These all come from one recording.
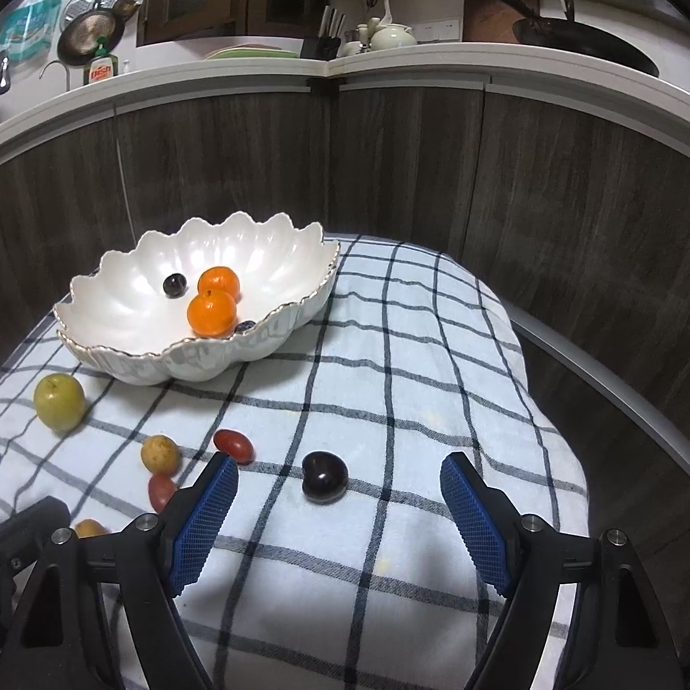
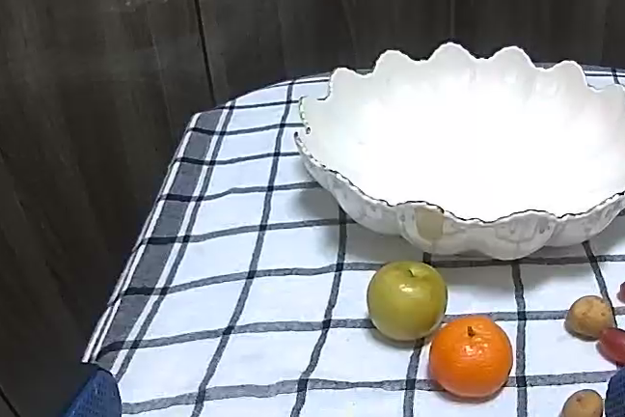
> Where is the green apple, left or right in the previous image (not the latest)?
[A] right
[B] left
[B] left
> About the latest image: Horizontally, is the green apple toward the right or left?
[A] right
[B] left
[A] right
